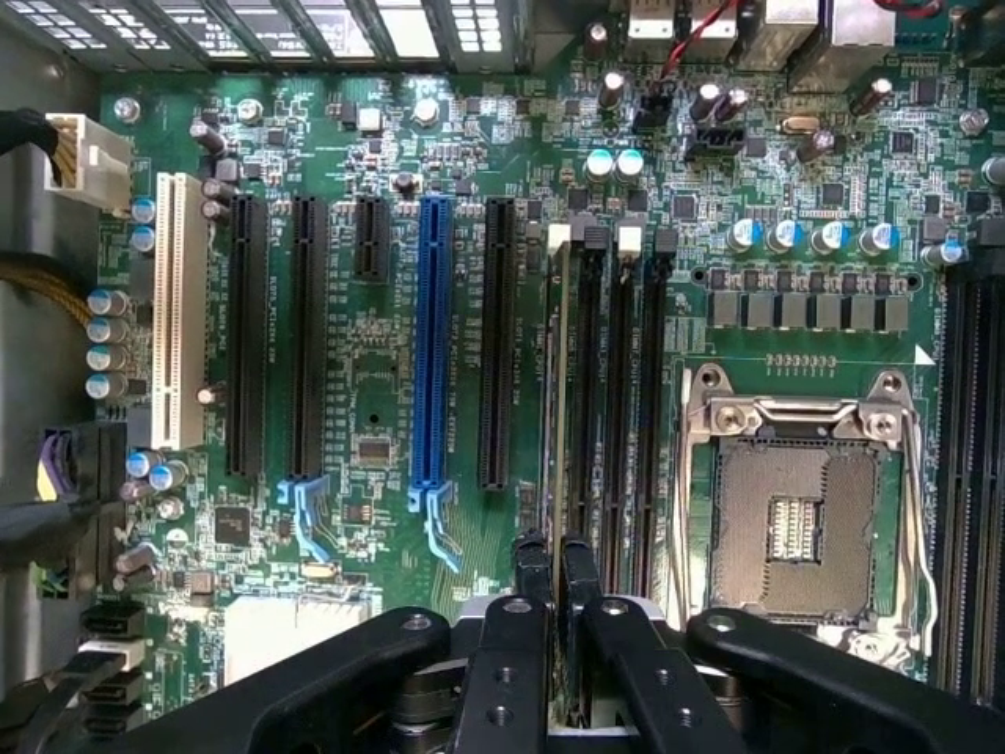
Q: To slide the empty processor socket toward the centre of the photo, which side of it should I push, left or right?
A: right
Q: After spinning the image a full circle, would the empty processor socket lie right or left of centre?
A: right
